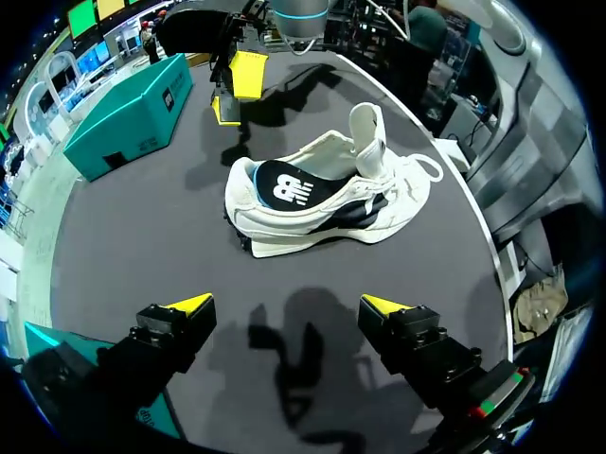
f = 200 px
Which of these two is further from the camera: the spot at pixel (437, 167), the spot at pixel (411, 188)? the spot at pixel (437, 167)
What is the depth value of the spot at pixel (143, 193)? 29.6 cm
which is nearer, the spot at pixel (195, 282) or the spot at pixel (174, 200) the spot at pixel (195, 282)
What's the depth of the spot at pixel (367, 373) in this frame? 19.0 cm
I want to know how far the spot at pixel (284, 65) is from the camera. 54.9 cm
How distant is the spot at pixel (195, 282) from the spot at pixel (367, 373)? 25.4 cm
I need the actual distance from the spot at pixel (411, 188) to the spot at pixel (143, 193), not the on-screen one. 44.7 cm
